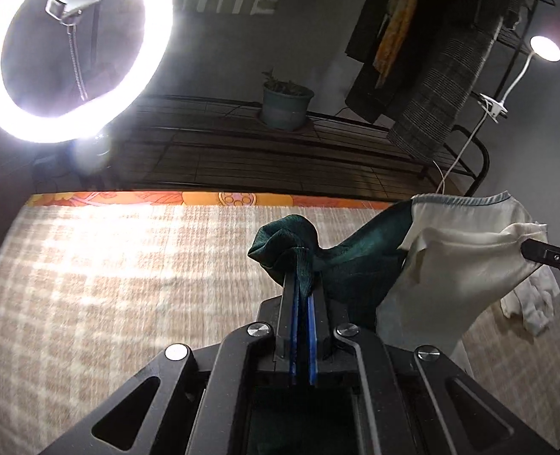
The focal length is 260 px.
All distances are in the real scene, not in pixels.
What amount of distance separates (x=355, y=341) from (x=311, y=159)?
42.76 inches

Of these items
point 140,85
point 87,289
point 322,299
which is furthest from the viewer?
point 140,85

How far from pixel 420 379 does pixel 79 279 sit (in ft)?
1.088

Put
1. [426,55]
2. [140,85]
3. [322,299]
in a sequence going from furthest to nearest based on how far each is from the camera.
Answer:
[426,55]
[140,85]
[322,299]

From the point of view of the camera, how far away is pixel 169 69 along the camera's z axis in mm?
986

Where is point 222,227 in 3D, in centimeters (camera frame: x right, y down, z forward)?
(-7.6, 0.0, 33.8)

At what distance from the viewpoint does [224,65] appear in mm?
1037

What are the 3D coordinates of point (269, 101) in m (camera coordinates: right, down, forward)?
(-0.035, -0.361, 0.689)

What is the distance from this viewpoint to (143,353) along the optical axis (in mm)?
209

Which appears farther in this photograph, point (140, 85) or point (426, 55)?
point (426, 55)

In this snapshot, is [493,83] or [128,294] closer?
[128,294]

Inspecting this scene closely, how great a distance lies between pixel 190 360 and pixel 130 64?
12.93 inches

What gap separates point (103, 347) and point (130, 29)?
13.47 inches

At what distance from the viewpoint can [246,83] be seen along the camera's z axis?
3.709 ft

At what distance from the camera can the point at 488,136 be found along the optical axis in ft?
3.670

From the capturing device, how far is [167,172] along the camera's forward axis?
83.1cm

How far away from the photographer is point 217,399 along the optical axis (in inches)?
2.13

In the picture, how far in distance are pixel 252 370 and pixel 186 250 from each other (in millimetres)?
258

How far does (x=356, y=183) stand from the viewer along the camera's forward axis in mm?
1068

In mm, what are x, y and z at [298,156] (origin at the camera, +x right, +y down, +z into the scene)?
(78, -302, 1079)

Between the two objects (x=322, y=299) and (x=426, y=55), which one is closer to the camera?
(x=322, y=299)

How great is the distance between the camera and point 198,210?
0.350 metres

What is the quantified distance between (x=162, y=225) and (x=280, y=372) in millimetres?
299
